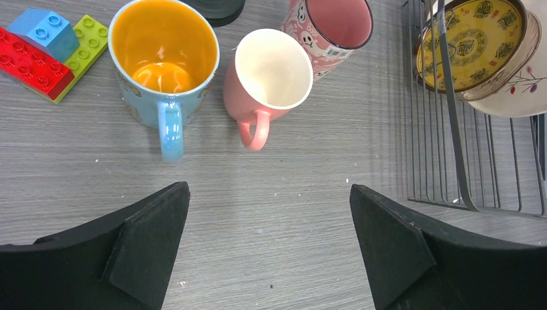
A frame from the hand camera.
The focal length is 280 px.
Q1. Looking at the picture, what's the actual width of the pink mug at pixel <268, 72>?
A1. ~7.0 cm.

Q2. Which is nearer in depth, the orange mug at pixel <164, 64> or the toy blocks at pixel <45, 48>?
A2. The toy blocks.

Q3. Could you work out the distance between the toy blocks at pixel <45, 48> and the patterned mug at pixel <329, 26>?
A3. ~28.5 cm.

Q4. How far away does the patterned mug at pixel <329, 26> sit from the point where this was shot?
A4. ~32.7 cm.

